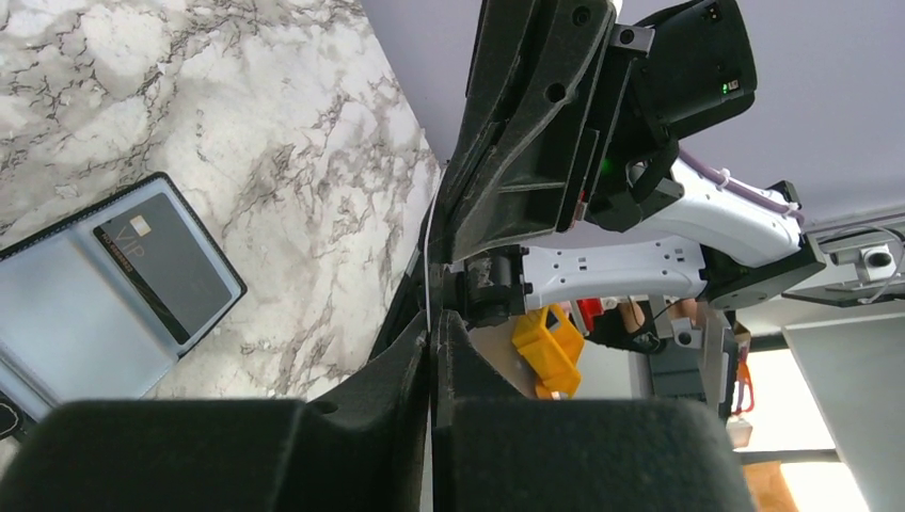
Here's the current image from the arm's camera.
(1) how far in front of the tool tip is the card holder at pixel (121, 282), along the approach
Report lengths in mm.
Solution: About 80 mm along the axis.
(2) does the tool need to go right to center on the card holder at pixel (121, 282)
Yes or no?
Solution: no
